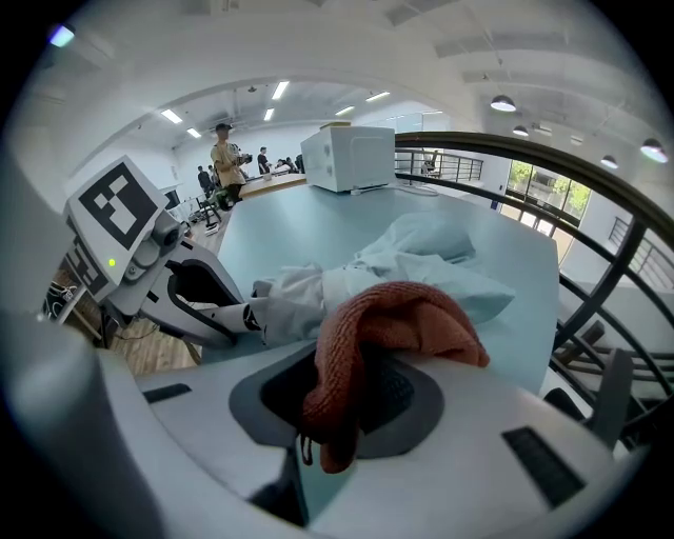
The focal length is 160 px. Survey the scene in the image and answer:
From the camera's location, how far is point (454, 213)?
39.4 cm

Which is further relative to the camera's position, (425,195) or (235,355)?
(425,195)

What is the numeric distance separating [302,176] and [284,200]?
1.113 meters

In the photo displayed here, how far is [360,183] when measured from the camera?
592 millimetres

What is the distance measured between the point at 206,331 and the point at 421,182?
98.8 cm

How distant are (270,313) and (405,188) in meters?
0.711

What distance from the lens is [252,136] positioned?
13.288 ft

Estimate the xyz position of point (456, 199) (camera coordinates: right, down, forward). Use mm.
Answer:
(448, -246, 507)

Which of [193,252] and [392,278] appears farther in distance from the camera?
[193,252]

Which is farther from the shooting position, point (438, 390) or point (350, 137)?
point (350, 137)

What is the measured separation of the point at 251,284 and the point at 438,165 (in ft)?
18.664

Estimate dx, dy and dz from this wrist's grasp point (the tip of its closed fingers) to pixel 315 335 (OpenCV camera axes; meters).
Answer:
(-0.013, 0.004, 0.013)

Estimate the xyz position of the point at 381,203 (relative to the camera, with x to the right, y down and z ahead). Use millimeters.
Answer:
(132, -190, 479)

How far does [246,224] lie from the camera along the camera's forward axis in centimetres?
45.1

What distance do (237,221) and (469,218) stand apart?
739mm

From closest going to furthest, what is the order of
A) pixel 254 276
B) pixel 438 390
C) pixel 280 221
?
1. pixel 438 390
2. pixel 254 276
3. pixel 280 221

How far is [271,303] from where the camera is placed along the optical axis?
0.117 meters

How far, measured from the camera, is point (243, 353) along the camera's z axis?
13.8 cm

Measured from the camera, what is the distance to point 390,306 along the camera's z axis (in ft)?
0.286

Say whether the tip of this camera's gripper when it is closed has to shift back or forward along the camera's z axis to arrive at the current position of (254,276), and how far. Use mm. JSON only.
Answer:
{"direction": "forward", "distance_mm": 136}

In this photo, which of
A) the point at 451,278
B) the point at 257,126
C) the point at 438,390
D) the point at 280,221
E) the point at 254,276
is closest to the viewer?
the point at 438,390

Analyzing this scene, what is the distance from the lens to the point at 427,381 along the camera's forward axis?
1.99 inches

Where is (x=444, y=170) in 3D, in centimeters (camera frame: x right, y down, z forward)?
(325.2, -290.3, 398.5)

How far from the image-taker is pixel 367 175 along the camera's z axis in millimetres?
583

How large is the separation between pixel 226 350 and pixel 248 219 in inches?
18.73

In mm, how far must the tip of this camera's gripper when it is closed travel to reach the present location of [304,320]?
24

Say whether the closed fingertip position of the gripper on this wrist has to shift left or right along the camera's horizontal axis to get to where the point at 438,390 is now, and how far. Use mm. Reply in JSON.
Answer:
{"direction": "right", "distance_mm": 43}
